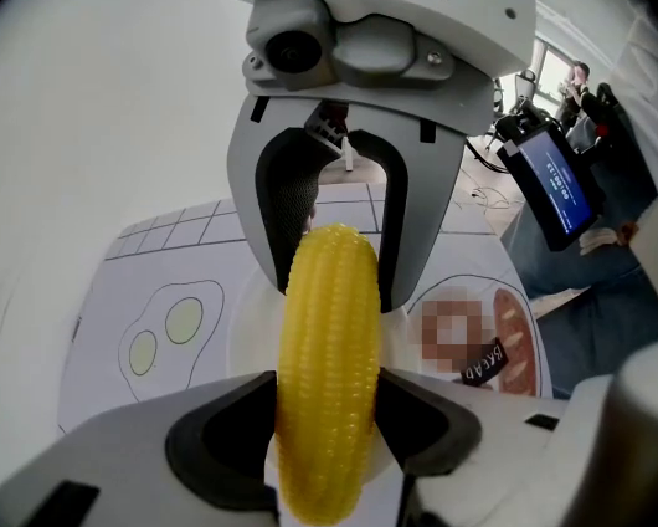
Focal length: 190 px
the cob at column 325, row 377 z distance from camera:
7 cm
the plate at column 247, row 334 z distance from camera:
12 cm
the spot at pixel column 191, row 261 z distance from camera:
18 cm
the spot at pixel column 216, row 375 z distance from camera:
11 cm
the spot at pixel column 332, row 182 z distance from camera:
139 cm
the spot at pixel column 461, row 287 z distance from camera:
14 cm
